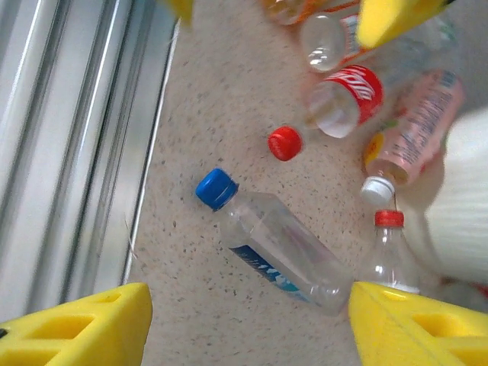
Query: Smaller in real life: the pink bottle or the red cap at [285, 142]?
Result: The red cap.
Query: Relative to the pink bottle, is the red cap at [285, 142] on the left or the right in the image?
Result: Left.
